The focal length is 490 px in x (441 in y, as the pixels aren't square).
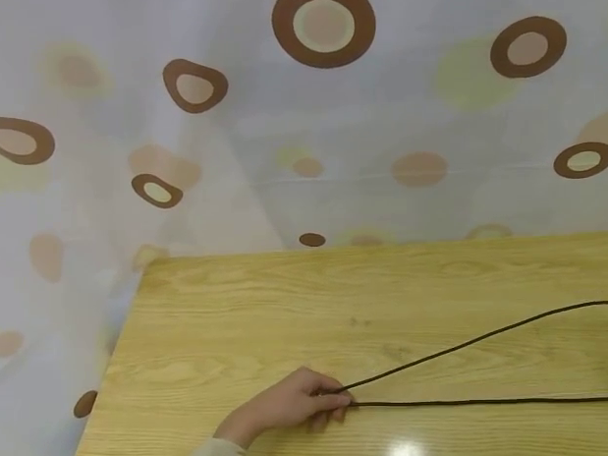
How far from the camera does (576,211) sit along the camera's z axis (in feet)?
2.25

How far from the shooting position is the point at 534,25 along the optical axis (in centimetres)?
45.9

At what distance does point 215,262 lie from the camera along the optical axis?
2.869 ft

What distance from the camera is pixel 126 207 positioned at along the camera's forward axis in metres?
0.75

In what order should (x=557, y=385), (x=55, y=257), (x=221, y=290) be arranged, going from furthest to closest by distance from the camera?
(x=221, y=290) > (x=55, y=257) > (x=557, y=385)

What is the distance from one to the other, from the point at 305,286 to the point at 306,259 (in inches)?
2.42

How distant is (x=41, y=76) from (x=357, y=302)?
1.661 feet

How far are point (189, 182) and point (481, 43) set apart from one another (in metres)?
0.44

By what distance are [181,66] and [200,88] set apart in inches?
1.16

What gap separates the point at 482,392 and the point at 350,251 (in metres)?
0.33

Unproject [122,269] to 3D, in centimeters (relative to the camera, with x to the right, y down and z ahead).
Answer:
(-29.1, 7.6, 83.4)

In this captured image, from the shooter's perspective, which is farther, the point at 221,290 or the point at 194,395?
the point at 221,290

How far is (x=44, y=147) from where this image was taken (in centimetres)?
57.9

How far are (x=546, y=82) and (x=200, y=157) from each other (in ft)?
1.44

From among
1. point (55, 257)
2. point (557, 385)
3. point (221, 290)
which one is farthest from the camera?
point (221, 290)

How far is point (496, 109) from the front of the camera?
542mm

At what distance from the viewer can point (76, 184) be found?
26.93 inches

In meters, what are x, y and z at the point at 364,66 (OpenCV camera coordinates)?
(0.066, -0.190, 0.518)

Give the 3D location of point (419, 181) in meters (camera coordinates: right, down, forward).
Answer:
(0.162, -0.072, 0.665)

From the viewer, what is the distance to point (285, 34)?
502mm

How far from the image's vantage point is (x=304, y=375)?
1.961 feet
